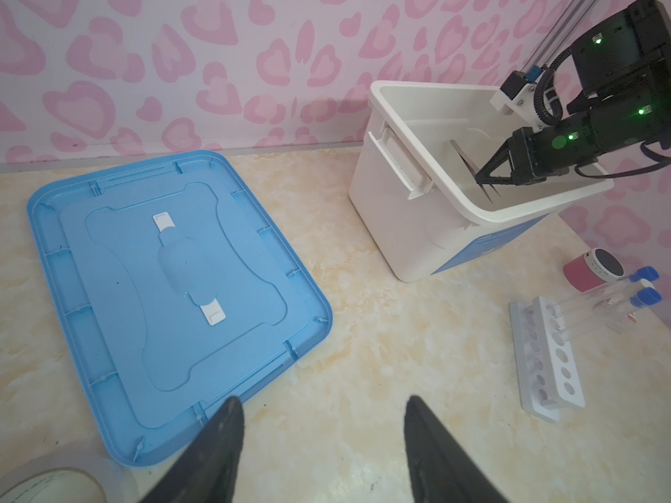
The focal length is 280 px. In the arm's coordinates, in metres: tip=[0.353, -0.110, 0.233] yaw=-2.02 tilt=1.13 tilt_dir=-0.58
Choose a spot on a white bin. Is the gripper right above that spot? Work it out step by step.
White bin: pixel (428, 213)
Spot straight below the gripper: (258, 458)
Gap right in the image: about 0.159 m
Gap up in the image: about 0.213 m
Image right, in the arm's axes = (cos(yaw), sin(yaw)) = (cos(-2.02), sin(-2.02)) = (-0.434, -0.901)
Image up, in the arm's axes = (-sin(yaw), cos(yaw)) = (0.901, -0.434)
Move = gap right * image right + gap up * image up = 0.159 * (-0.434, -0.901) + 0.213 * (0.901, -0.434) = (0.123, -0.236) m
Target = tip + move = (0.353, -0.110) + (0.123, -0.236) = (0.476, -0.346) m
Distance to move = sqrt(0.123^2 + (-0.236)^2) = 0.266 m
Lined up (within 0.02 m)? 0.266 >= 0.02, so no
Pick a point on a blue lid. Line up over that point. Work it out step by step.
Blue lid: pixel (193, 306)
Spot straight below the gripper: (258, 458)
Gap right in the image: about -0.090 m
Gap up in the image: about 0.134 m
Image right, in the arm's axes = (cos(yaw), sin(yaw)) = (cos(-2.02), sin(-2.02)) = (-0.434, -0.901)
Image up, in the arm's axes = (-sin(yaw), cos(yaw)) = (0.901, -0.434)
Move = gap right * image right + gap up * image up = -0.090 * (-0.434, -0.901) + 0.134 * (0.901, -0.434) = (0.160, 0.023) m
Target = tip + move = (0.353, -0.110) + (0.160, 0.023) = (0.513, -0.087) m
Distance to move = sqrt(0.160^2 + 0.023^2) = 0.162 m
Lined up before the move (within 0.02 m)? 0.162 >= 0.02, so no
